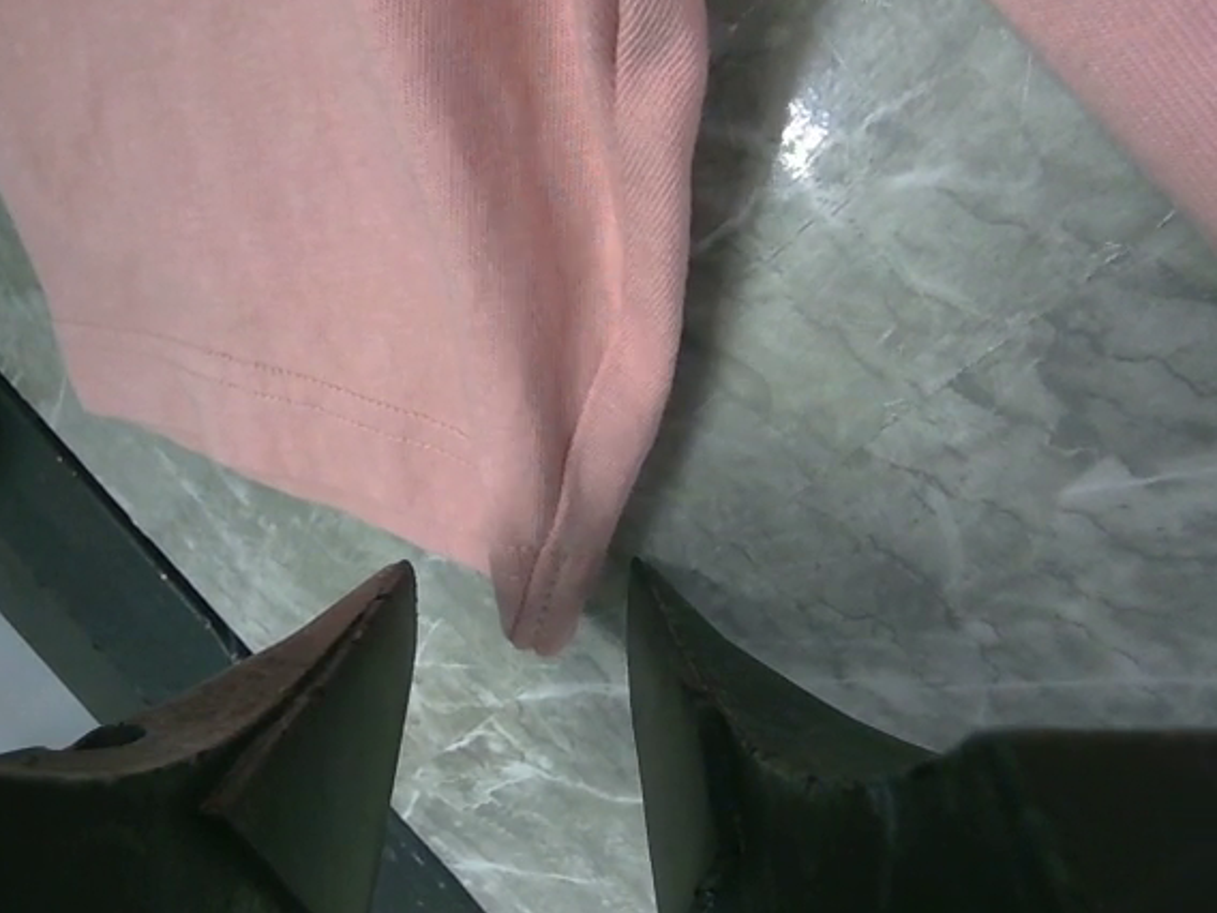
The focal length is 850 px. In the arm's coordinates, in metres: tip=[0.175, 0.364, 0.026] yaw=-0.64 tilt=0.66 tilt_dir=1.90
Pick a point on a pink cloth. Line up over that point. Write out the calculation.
Pink cloth: at (352, 221)
Where the gripper would land: (518, 584)
Gap right in the picture ≈ -0.039 m
Gap up in the picture ≈ 0.057 m
Picture right, in the arm's axes = (cos(yaw), sin(yaw)) = (cos(-0.64), sin(-0.64)) = (0.802, -0.597)
Picture up, in the arm's axes = (-sin(yaw), cos(yaw)) = (0.597, 0.802)
Move = gap right · picture right + gap up · picture up = -0.039 · (0.802, -0.597) + 0.057 · (0.597, 0.802) = (0.003, 0.069) m
Goal = tip + move = (0.175, 0.364) + (0.003, 0.069) = (0.178, 0.433) m
Distance to move = √(0.003² + 0.069²) = 0.069 m
Lined up already (within 0.02 m)? 0.069 ≥ 0.02, so no
